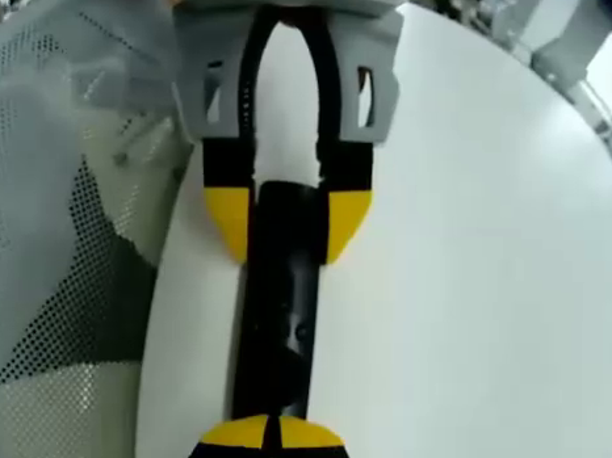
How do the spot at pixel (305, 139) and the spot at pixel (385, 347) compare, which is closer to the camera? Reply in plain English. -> Comparing the spot at pixel (305, 139) and the spot at pixel (385, 347), the smaller distance from the camera belongs to the spot at pixel (385, 347).
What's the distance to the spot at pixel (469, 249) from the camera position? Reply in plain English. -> The spot at pixel (469, 249) is at a depth of 18.2 centimetres.
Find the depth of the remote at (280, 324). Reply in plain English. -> The photo places the remote at (280, 324) at a depth of 12.7 centimetres.
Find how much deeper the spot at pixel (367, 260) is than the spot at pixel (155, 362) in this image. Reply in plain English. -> The extra depth of the spot at pixel (367, 260) over the spot at pixel (155, 362) is 4.4 centimetres.
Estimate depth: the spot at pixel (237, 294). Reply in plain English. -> The scene depth at the spot at pixel (237, 294) is 14.5 centimetres.
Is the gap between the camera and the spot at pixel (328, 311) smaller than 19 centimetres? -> Yes
